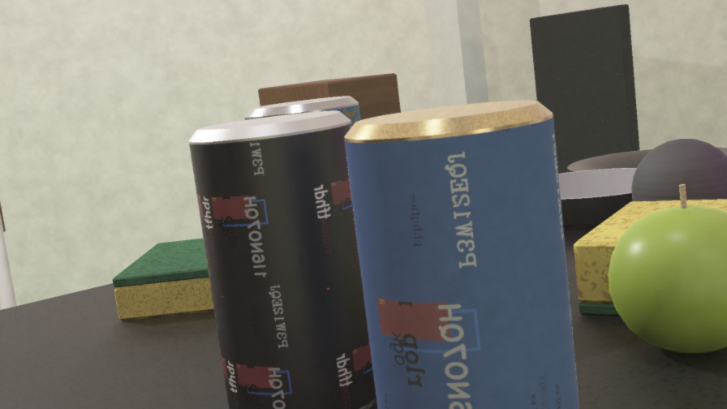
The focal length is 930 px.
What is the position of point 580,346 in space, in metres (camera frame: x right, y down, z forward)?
(0.100, 0.065, 0.428)

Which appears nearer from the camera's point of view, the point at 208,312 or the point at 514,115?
the point at 514,115

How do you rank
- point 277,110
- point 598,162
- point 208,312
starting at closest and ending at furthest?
point 277,110 → point 208,312 → point 598,162

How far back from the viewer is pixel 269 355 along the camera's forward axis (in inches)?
14.15

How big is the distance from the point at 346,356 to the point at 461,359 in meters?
0.100

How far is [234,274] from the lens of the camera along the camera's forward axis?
359mm

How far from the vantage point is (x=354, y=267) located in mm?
369

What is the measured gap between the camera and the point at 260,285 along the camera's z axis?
1.165ft

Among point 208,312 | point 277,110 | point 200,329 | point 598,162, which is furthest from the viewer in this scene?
point 598,162

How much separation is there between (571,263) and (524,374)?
321 mm

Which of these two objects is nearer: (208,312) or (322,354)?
(322,354)

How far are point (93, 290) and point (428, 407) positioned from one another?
1.488ft

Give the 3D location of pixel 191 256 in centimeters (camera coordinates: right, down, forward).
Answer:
(-11.5, 3.4, 61.7)

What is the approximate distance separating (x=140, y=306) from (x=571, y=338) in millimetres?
348

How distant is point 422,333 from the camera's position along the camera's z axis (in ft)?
0.906

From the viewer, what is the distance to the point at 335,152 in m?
0.359

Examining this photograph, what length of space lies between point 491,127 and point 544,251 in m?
0.042

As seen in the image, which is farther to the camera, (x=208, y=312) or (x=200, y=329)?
(x=208, y=312)

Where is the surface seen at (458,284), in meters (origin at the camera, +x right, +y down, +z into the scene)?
(0.028, 0.023, 0.270)

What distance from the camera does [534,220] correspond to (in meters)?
0.274

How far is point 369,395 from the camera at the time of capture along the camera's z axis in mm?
376

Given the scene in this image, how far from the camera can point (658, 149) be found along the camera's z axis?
23.47 inches

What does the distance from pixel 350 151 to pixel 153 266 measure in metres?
0.342
